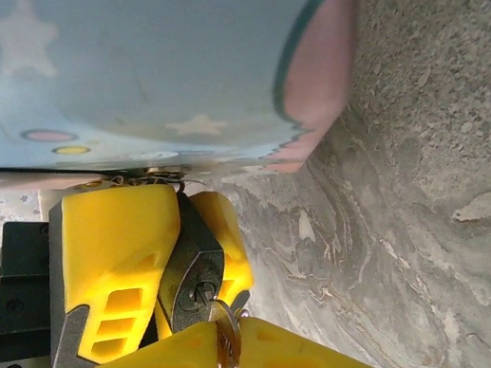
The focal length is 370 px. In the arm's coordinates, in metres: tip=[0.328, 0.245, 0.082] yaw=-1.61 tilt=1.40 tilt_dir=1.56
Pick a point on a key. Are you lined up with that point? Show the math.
Key: at (223, 317)
Going straight down, the gripper lands at: (458, 303)
Error right in the image ≈ 0.003 m
Error up in the image ≈ 0.009 m (measured in the arm's xy plane; from this camera angle, the point appears below the landing spot)
Image right, in the arm's axes = (cos(yaw), sin(yaw)) = (cos(-1.61), sin(-1.61)) = (-0.039, -0.999)
Image up, in the arm's axes = (-sin(yaw), cos(yaw)) = (0.999, -0.039)
Move = error right × image right + error up × image up = 0.003 × (-0.039, -0.999) + 0.009 × (0.999, -0.039) = (0.009, -0.003) m
Goal = tip + move = (0.328, 0.245) + (0.009, -0.003) = (0.337, 0.242) m
Length of the move = √(0.009² + (-0.003)²) = 0.009 m
Lined up (within 0.02 m)? 0.009 < 0.02, so yes
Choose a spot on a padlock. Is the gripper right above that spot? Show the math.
Padlock: at (195, 272)
Going straight down, the gripper lands at: (458, 303)
Error right in the image ≈ -0.010 m
Error up in the image ≈ 0.014 m
Image right, in the arm's axes = (cos(yaw), sin(yaw)) = (cos(-1.61), sin(-1.61)) = (-0.039, -0.999)
Image up, in the arm's axes = (-sin(yaw), cos(yaw)) = (0.999, -0.039)
Move = error right × image right + error up × image up = -0.010 × (-0.039, -0.999) + 0.014 × (0.999, -0.039) = (0.014, 0.009) m
Goal = tip + move = (0.328, 0.245) + (0.014, 0.009) = (0.342, 0.254) m
Length of the move = √(0.014² + 0.009²) = 0.017 m
Lined up (within 0.02 m)? 0.017 < 0.02, so yes
